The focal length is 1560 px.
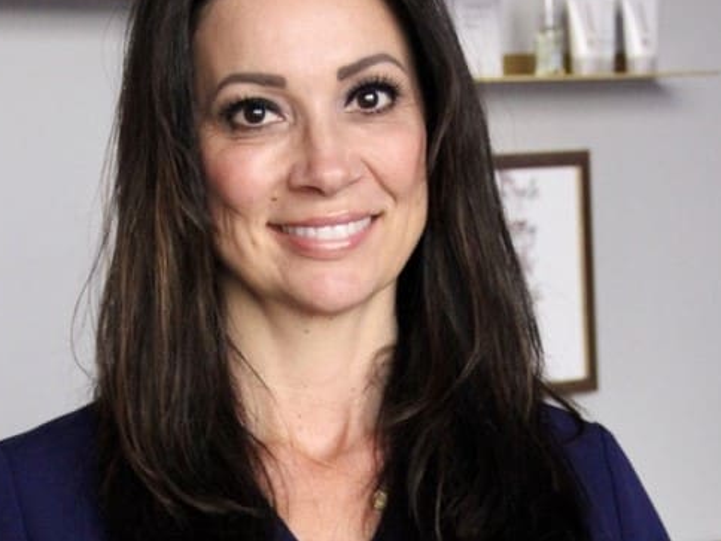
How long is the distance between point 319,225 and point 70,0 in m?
1.05

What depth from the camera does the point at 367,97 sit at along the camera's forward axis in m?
1.19

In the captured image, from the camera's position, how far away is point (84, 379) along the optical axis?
2.15 m

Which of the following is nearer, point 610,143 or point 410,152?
point 410,152

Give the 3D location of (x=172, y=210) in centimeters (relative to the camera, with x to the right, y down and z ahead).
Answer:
(-14, -5, 119)

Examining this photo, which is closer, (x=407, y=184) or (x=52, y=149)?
(x=407, y=184)

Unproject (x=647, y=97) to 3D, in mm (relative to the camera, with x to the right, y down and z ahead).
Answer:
(469, -282, 2533)

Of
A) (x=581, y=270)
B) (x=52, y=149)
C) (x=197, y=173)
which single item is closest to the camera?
(x=197, y=173)

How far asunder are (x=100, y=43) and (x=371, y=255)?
1026 mm

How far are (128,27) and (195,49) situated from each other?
109 millimetres

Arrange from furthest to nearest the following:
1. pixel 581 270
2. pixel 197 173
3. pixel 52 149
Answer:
pixel 581 270 → pixel 52 149 → pixel 197 173

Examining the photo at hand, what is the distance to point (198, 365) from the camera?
4.00 feet

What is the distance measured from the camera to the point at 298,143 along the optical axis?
1.16 metres

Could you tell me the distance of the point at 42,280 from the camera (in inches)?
82.6

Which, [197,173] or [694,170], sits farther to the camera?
[694,170]

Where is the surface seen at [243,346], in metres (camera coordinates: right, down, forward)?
(-0.09, 0.06, 1.24)

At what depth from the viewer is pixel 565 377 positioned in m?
2.47

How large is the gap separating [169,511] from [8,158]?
101 centimetres

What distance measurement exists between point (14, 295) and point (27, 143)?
0.66 feet

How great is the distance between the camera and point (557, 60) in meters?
2.37

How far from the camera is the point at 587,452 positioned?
1.29 m

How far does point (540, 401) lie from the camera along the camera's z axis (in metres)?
1.30

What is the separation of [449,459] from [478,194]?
219 mm
